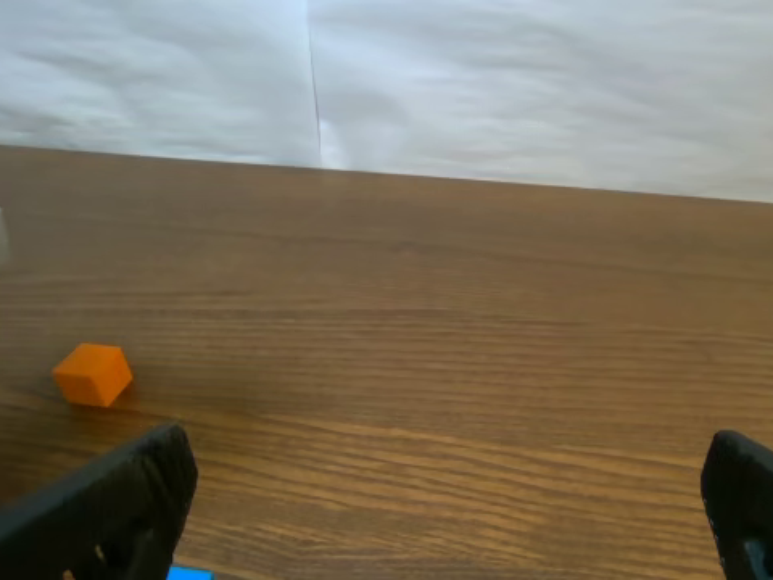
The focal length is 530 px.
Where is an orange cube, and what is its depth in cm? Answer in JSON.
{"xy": [92, 374], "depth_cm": 31.1}
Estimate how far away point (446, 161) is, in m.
0.622
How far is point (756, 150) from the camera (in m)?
0.573
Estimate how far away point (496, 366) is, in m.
0.361
